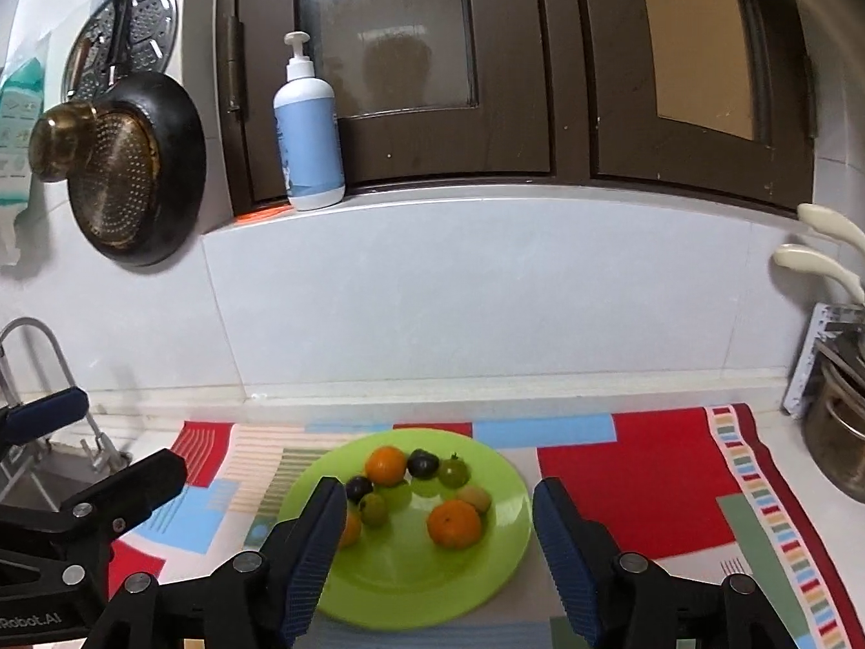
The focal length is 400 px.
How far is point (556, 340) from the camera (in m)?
0.394
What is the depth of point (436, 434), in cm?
40.5
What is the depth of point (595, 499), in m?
0.335
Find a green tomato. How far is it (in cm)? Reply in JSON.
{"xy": [453, 474], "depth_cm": 35.2}
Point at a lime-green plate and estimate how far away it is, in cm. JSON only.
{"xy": [392, 582], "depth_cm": 27.7}
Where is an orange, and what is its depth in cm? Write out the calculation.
Location: (453, 524)
Edge pixels: (431, 539), (477, 512)
Size in the image = √((477 − 431)² + (539 − 512)²) = 53 px
True size ≈ 4.1 cm
Distance from the camera = focal length × true size ÷ size in the image = 400 × 4.1 ÷ 53 = 30.9 cm
